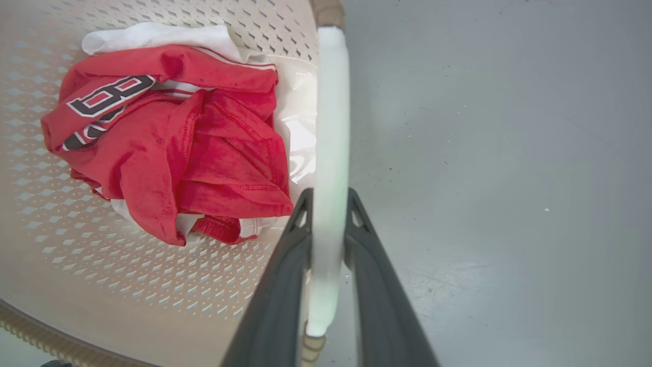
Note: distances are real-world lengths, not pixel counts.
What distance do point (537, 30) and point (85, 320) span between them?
417mm

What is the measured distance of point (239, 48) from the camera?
22.3 cm

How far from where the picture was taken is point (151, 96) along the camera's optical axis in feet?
0.718

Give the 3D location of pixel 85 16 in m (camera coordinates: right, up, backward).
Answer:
(-0.195, 0.135, -0.196)

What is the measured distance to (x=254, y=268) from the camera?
0.777 feet

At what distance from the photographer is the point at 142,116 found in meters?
0.211

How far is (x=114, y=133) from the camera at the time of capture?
0.701ft

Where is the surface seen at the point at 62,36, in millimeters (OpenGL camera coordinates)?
(-227, 125, -206)

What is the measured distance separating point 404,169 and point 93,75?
0.977ft

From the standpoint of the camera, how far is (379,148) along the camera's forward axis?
9.76 inches

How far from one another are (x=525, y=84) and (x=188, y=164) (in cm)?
30.3

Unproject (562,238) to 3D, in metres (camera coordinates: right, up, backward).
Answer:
(0.219, -0.053, -0.225)

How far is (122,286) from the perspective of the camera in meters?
0.211

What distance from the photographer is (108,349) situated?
151mm

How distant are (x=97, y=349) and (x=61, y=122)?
18.5 centimetres

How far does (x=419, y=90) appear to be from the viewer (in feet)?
0.760

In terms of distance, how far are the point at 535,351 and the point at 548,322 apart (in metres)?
0.035

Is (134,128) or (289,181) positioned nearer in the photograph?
(134,128)

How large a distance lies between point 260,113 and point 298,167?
64 millimetres
